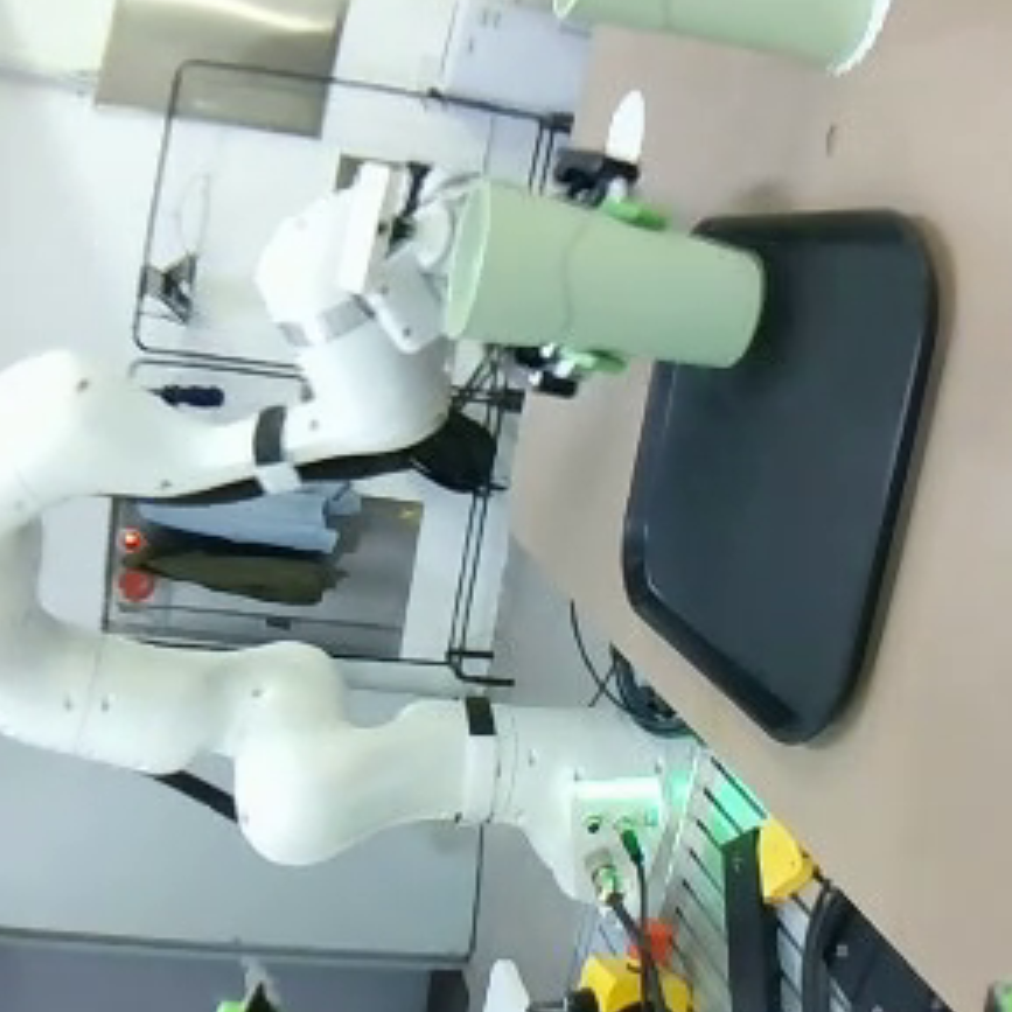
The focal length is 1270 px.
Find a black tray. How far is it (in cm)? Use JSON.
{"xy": [779, 460], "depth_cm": 68.2}
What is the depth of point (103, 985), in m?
4.873
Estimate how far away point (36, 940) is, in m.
4.725
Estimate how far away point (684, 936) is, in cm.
109.7
